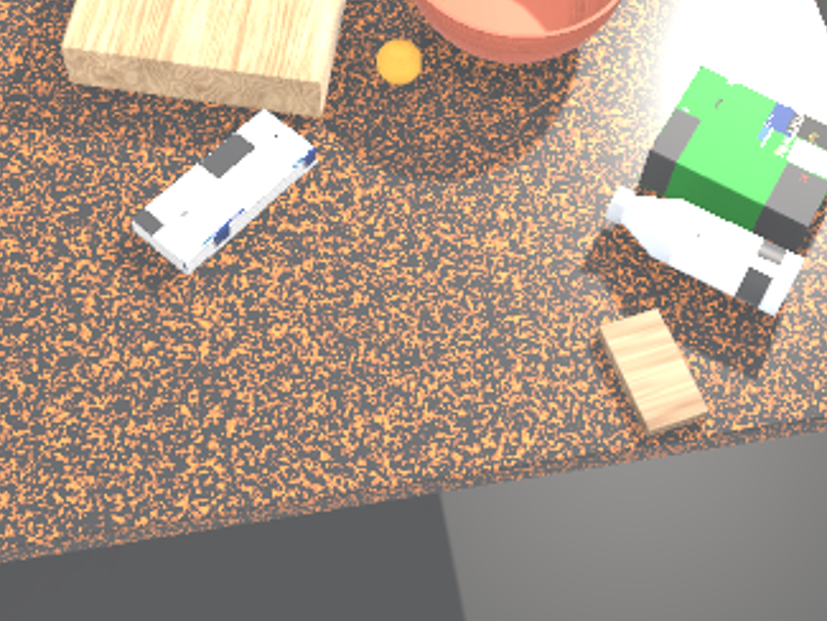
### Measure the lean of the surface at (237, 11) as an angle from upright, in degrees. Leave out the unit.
90

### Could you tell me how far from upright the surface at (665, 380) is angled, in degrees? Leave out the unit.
90

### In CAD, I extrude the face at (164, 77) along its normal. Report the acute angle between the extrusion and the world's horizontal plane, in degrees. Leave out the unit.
0

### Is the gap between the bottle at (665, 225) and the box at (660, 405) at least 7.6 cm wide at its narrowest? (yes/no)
No

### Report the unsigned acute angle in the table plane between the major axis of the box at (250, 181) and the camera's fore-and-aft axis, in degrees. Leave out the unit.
37

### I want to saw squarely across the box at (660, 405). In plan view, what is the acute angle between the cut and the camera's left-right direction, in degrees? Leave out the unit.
24

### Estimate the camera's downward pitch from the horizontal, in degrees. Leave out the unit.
61

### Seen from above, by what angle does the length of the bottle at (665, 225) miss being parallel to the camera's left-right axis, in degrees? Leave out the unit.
29

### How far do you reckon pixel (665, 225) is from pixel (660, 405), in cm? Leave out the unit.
15.0

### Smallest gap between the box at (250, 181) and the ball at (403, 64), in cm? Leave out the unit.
9.8

